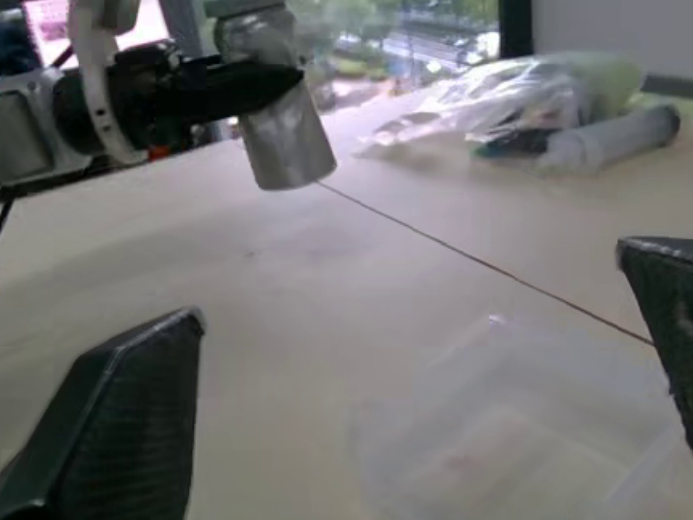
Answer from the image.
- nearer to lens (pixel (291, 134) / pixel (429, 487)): Pixel (429, 487).
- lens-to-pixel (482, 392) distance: 297 millimeters.
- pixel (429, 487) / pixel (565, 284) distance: 184 millimeters.
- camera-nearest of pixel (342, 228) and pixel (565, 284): Pixel (565, 284).
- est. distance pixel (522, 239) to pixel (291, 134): 183 millimeters.
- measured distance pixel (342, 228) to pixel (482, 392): 217 millimeters.
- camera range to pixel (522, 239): 445 millimeters.
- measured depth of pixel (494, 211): 490 millimeters.
